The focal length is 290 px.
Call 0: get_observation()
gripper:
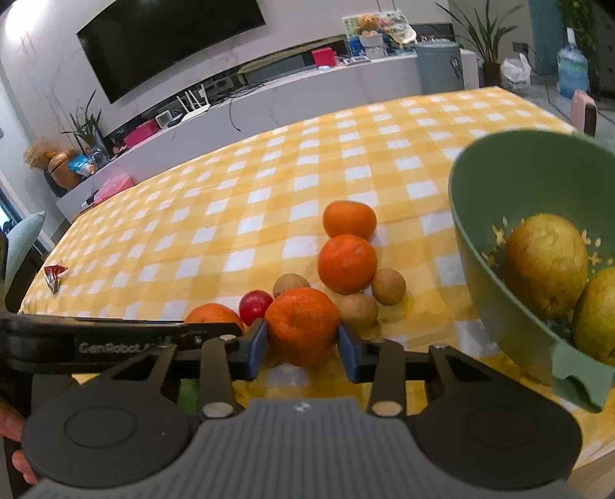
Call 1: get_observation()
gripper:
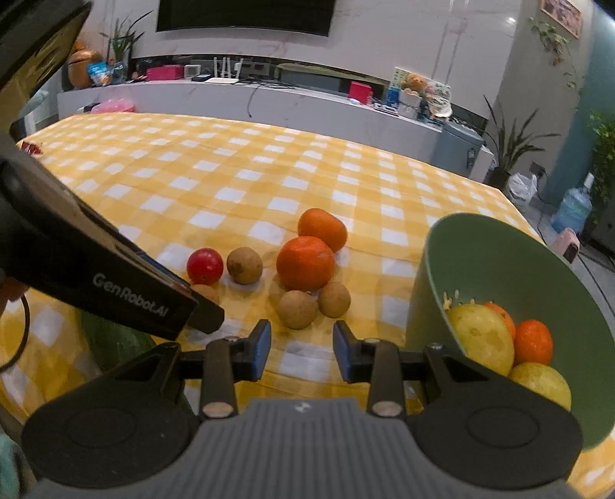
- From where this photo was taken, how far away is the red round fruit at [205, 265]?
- 19.8 cm.
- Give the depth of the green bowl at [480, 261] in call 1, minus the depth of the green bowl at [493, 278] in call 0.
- 12.5 cm.
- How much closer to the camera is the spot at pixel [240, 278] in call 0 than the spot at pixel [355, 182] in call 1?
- 13.1 cm.
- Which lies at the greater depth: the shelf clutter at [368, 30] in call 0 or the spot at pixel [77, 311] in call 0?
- The shelf clutter at [368, 30] in call 0.
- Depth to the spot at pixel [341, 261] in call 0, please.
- 19.5 cm.
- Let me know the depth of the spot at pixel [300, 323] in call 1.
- 18.6 cm.
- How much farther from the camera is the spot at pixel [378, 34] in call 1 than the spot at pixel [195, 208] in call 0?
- 96.1 cm.
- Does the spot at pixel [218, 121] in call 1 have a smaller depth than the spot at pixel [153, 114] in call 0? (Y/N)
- Y.
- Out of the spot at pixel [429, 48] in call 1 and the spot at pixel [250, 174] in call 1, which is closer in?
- The spot at pixel [250, 174] in call 1.
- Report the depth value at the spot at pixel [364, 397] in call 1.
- 15.9 cm.
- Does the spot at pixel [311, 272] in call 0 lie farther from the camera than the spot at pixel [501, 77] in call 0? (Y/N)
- N.
